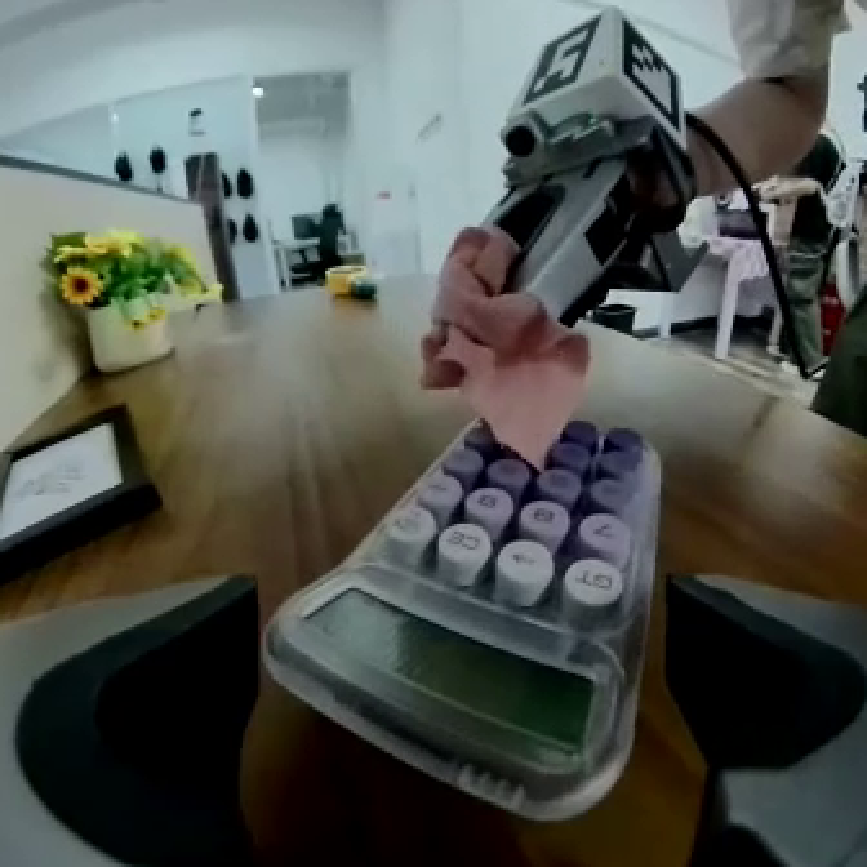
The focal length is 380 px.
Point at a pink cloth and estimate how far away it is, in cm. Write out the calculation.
Location: (519, 367)
Edge pixels: (439, 291), (581, 395)
Size in pixels = sqrt((581 - 439)^2 + (395 - 291)^2) = 176 px
Physical size ≈ 7.2 cm
Depth = focal length * physical size / size in pixels = 380 * 7.2 / 176 = 15.5 cm
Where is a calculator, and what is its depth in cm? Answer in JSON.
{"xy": [478, 638], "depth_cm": 8.9}
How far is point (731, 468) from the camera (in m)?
0.191
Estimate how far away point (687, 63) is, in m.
2.021
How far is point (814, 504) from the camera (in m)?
0.157
